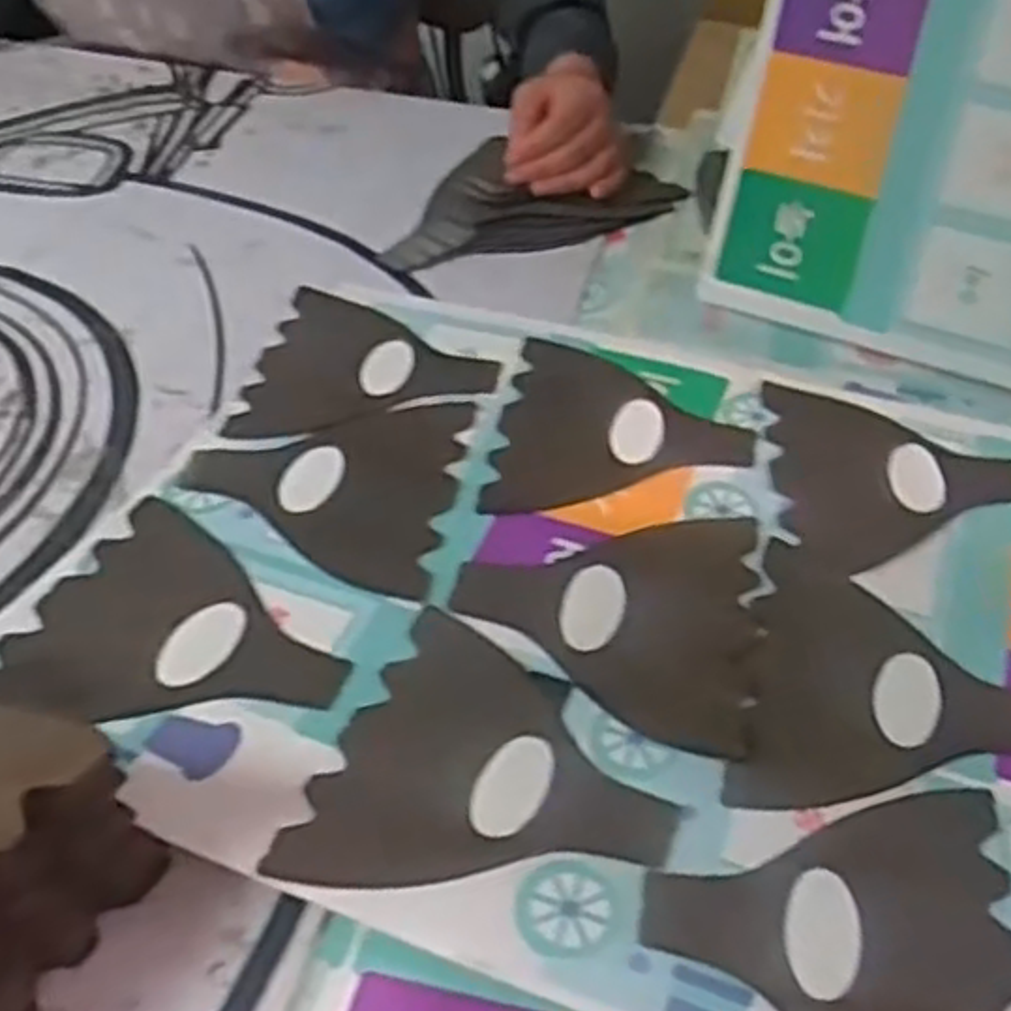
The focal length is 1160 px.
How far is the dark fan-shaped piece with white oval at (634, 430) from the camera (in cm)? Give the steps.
Edges: (493, 453), (752, 451)
Physical size ≈ 14.9 cm
Size in pixels = √((752 - 493)² + (453 - 451)²) = 259 px
Depth = focal length × physical size / size in pixels = 1160 × 14.9 / 259 = 66.7 cm
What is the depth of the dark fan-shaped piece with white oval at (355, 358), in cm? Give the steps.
Edges: (220, 429), (498, 363)
Physical size ≈ 17.1 cm
Size in pixels = √((498 - 220)² + (429 - 363)²) = 286 px
Depth = focal length × physical size / size in pixels = 1160 × 17.1 / 286 = 69.4 cm
